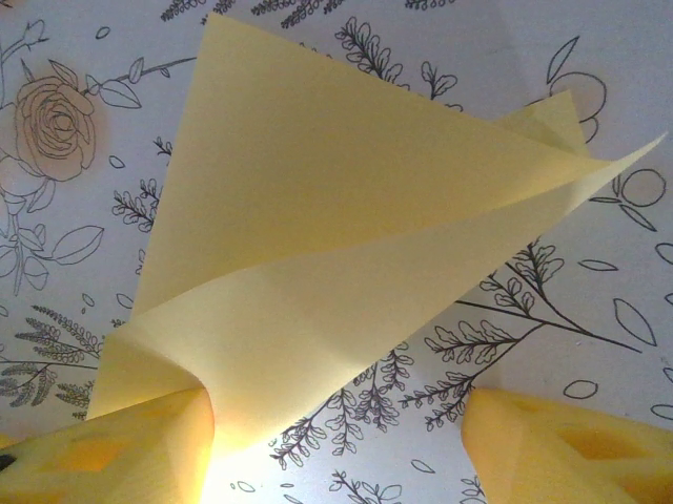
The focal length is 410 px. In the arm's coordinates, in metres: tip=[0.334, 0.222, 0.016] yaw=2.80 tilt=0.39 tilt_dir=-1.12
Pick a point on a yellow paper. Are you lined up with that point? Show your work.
Yellow paper: at (338, 205)
Where the gripper would land: (350, 396)
Error right in the image ≈ -0.001 m
Error up in the image ≈ 0.045 m
Image right, in the arm's axes = (cos(yaw), sin(yaw)) = (cos(2.80), sin(2.80)) = (-0.942, 0.335)
Image up, in the arm's axes = (-sin(yaw), cos(yaw)) = (-0.335, -0.942)
Move = error right · image right + error up · image up = -0.001 · (-0.942, 0.335) + 0.045 · (-0.335, -0.942) = (-0.014, -0.043) m
Target = tip + move = (0.334, 0.222) + (-0.014, -0.043) = (0.320, 0.179) m
Length of the move = √((-0.014)² + (-0.043)²) = 0.045 m
Lined up (within 0.02 m)? 0.045 ≥ 0.02, so no
